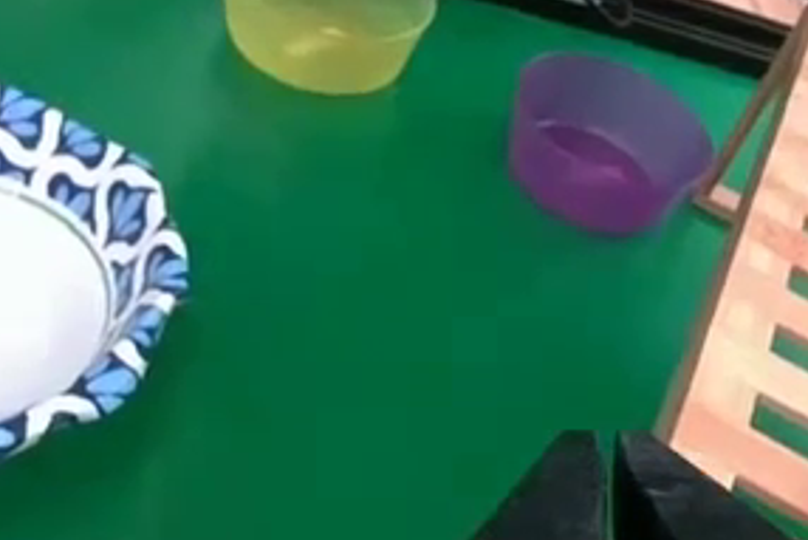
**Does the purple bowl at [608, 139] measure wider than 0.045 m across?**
Yes.

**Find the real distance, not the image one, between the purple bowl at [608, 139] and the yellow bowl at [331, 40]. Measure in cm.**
Around 17.3 cm.

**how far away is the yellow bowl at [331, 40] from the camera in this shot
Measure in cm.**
Around 49.6 cm.

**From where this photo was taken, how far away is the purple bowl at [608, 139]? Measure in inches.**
Around 22.2 in.

